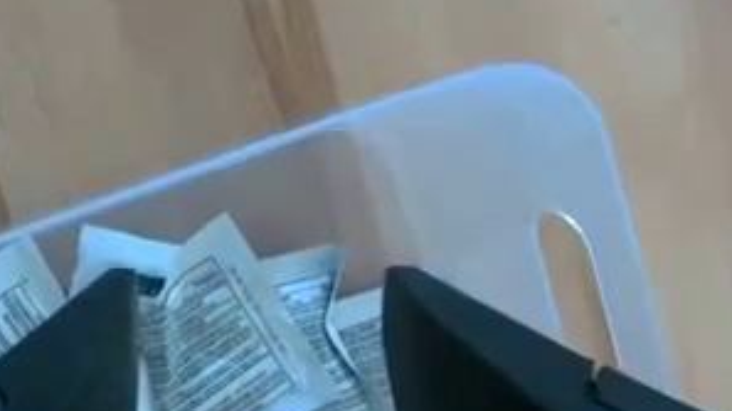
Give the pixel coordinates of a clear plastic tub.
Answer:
(479, 134)

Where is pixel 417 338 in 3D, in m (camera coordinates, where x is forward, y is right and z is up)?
(0.098, 0.006, -0.016)

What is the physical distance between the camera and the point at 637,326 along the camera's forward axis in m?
0.19

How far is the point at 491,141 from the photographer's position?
0.26m

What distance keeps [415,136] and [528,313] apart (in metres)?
0.07

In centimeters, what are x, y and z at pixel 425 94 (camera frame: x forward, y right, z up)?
(25.1, 1.7, 3.4)

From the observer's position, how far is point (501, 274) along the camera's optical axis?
0.27 meters

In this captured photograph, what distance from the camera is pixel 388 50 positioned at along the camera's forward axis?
245 millimetres

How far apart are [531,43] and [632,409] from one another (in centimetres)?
20.3

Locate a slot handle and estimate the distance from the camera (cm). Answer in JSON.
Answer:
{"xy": [570, 284], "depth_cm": 27.6}

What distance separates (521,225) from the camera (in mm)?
268

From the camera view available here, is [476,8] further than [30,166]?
Yes

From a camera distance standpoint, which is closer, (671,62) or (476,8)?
(476,8)

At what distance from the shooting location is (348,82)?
0.24m

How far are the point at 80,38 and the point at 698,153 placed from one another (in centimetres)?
20.7

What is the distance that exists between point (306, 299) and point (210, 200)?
1.52 inches

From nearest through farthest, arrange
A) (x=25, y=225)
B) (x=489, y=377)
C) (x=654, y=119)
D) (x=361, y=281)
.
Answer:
(x=489, y=377) < (x=25, y=225) < (x=361, y=281) < (x=654, y=119)

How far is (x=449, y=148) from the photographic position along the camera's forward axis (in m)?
0.26

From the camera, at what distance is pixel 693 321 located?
29.9cm
